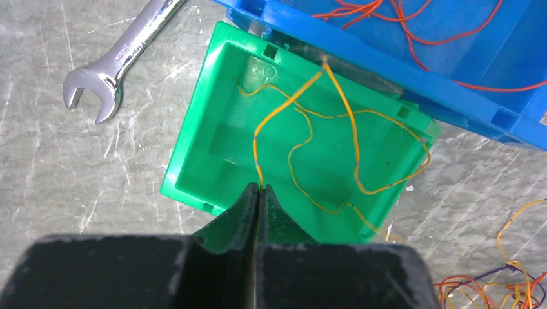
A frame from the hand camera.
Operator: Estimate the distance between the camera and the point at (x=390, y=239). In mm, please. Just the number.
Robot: 286
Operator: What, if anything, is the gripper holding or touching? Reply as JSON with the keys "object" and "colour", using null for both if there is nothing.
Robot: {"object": "cable", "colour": "yellow-orange"}
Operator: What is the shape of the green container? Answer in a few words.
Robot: Rectangular, like an open box
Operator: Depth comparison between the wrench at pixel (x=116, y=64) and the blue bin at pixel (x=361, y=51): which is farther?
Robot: wrench
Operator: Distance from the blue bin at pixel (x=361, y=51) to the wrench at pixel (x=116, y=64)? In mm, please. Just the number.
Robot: 207
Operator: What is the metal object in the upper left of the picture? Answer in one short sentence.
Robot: It is a wrench with an open end.
